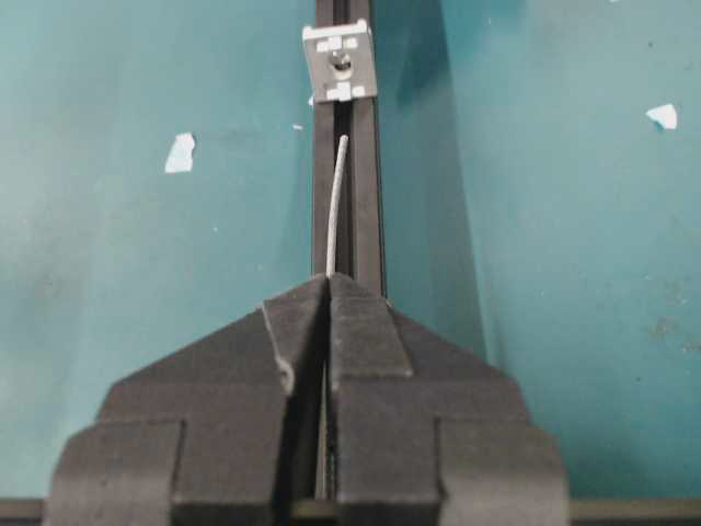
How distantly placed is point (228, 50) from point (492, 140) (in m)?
0.117

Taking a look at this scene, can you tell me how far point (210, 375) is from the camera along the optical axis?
0.084 meters

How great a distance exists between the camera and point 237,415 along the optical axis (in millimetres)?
76

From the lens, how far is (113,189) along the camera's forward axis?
0.877 feet

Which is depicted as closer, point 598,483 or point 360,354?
point 360,354

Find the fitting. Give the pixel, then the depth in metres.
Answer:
(341, 61), 0.215 metres

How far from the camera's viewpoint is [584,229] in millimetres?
234

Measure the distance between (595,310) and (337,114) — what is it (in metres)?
0.102

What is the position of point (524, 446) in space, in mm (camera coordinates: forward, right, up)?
(72, 18, -17)

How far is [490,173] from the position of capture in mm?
250

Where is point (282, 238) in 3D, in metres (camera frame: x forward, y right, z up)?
(0.247, -0.022, 0.012)

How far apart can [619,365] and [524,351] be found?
2.8cm

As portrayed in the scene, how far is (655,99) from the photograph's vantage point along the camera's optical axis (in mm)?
256

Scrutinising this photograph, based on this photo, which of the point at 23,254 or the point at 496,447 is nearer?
the point at 496,447

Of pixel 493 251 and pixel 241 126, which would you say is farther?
pixel 241 126

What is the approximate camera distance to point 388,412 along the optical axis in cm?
7.7

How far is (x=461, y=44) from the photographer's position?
28.2cm

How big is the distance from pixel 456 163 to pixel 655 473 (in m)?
0.120

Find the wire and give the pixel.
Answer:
[336,202]
